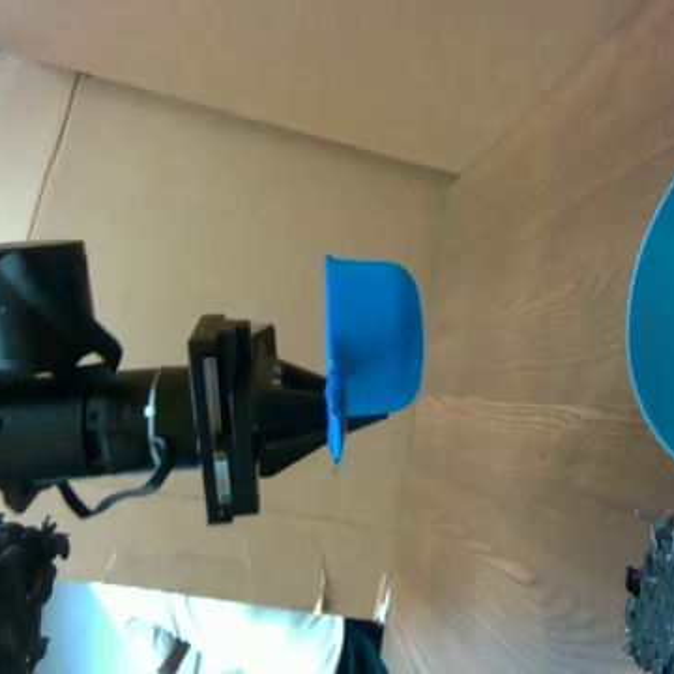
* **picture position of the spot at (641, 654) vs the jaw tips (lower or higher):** lower
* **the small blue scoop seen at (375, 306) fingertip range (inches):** 8.5
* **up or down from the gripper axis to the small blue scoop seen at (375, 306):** down
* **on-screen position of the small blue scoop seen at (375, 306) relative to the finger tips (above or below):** above
